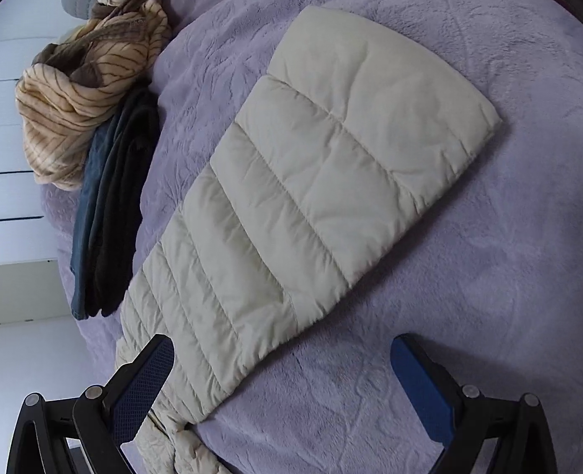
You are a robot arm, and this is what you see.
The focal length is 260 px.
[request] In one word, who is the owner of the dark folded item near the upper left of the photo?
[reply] Unknown
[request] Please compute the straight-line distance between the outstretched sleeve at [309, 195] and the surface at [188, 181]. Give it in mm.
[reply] 148 mm
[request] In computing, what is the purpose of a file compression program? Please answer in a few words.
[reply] To reduce file size
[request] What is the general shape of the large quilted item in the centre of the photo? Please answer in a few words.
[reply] Long and tapered
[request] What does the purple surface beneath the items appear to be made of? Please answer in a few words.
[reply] Soft fabric
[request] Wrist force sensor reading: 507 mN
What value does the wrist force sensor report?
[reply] The wrist force sensor reports 507 mN.
